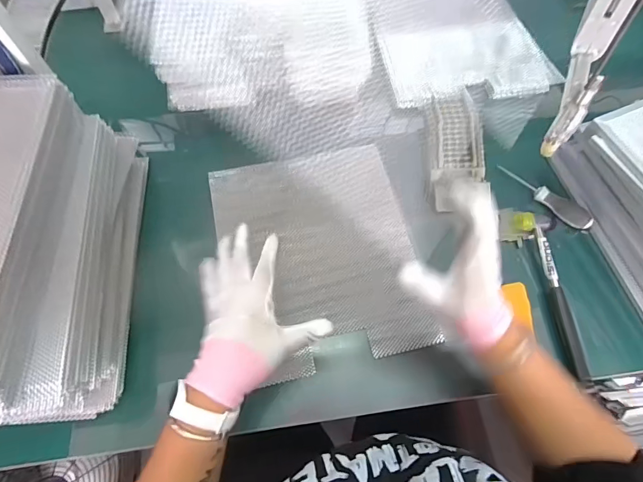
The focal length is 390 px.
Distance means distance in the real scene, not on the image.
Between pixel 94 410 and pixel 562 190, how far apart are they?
713 millimetres

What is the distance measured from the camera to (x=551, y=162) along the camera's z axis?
613 millimetres

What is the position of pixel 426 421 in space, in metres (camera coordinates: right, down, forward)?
(0.186, 0.321, 0.687)

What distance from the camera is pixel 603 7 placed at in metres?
0.234

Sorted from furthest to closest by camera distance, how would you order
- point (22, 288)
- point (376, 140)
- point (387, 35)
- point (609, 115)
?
point (387, 35) → point (376, 140) → point (609, 115) → point (22, 288)

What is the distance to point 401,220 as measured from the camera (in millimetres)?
572

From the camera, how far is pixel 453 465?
310mm

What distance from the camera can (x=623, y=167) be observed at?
0.483 meters

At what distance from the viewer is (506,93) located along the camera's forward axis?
664 millimetres

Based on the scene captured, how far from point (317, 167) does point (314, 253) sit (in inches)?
5.78

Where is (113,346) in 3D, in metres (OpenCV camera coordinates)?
(-0.244, 0.124, 0.457)

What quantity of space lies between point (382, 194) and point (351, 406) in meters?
0.315

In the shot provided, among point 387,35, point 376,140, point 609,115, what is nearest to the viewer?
point 609,115

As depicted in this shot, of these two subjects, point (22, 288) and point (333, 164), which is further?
point (333, 164)

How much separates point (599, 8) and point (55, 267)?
0.527 meters

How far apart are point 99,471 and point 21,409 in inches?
27.26

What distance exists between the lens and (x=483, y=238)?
35.1 cm

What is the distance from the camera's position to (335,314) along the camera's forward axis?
524mm

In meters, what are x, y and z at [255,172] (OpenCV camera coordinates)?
(-0.102, -0.105, 0.593)

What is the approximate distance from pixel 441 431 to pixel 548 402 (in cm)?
35.0

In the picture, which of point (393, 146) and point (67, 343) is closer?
point (67, 343)

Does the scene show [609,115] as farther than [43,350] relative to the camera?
Yes

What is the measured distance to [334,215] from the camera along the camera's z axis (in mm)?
591
